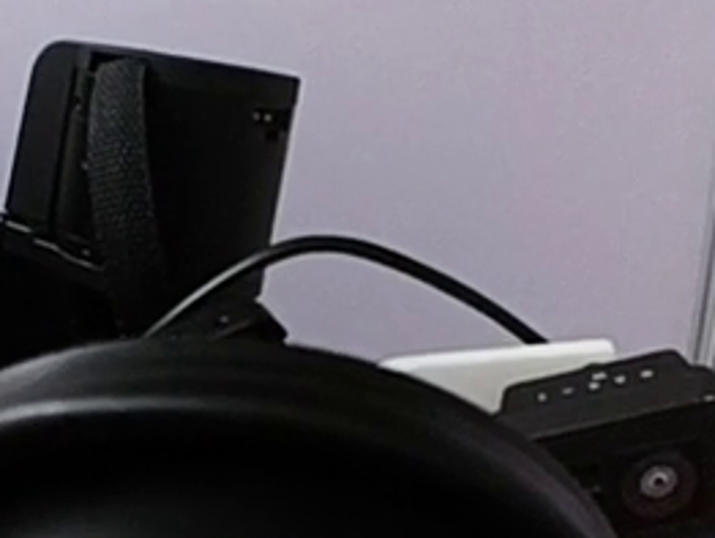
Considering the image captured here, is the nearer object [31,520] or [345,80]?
[31,520]

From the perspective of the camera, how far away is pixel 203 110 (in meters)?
0.213

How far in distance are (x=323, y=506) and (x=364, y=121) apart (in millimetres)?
682

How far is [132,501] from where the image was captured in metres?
0.064

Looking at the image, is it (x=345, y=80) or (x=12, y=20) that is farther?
(x=345, y=80)

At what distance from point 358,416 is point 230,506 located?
11 mm

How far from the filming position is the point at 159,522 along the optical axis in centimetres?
6.2

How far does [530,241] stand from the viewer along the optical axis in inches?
31.72

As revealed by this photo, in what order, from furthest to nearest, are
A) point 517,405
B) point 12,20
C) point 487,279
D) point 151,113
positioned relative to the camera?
point 487,279
point 12,20
point 151,113
point 517,405

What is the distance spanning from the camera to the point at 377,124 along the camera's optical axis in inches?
29.04

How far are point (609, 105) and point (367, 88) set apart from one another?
0.233 metres

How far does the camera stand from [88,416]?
0.063 metres

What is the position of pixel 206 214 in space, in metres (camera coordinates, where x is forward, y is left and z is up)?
(0.218, 0.035, 0.013)

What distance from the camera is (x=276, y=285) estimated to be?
722 mm

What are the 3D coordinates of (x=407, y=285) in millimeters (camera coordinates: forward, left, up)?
(762, -41, -13)

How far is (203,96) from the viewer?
0.697 ft

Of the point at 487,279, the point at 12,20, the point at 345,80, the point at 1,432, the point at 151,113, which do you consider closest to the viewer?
the point at 1,432

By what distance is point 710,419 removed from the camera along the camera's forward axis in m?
0.164

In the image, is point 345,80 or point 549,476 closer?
point 549,476

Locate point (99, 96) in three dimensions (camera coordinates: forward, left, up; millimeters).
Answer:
(210, 59, 40)

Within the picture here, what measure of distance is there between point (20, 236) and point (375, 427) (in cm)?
19.5

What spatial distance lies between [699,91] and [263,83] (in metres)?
0.737

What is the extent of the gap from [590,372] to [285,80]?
10.1 centimetres
